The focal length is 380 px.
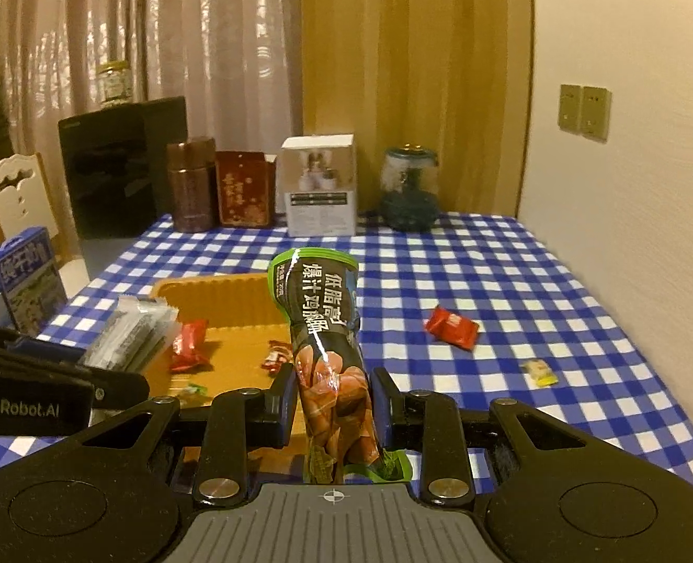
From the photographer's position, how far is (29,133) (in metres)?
1.540

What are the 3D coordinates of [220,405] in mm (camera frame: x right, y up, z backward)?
(-29, -29, -85)

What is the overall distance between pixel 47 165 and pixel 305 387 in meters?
2.301

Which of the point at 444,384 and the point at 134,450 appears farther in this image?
the point at 444,384

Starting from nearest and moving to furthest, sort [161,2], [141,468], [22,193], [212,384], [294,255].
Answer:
[141,468] → [294,255] → [212,384] → [22,193] → [161,2]

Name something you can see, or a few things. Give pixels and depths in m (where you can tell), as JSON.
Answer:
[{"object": "green pouch", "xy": [329, 354], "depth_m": 0.137}, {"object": "small red-and-white candy", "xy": [277, 355]}, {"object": "tiny yellow candy", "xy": [540, 372], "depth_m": 0.400}, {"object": "red snack packet", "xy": [452, 326], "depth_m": 0.466}]

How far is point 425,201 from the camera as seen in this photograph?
0.768m

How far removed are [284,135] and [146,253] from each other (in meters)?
1.092

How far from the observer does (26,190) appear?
1145mm

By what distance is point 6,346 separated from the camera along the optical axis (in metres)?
0.129

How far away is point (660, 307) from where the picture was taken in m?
0.395

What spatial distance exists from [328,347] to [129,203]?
1.032m

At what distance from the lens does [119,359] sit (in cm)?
16.9

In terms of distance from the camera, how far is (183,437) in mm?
82

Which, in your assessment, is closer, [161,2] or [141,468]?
[141,468]

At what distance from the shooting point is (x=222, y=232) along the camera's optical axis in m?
0.790

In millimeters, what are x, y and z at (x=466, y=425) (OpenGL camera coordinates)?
(29, -34, -85)
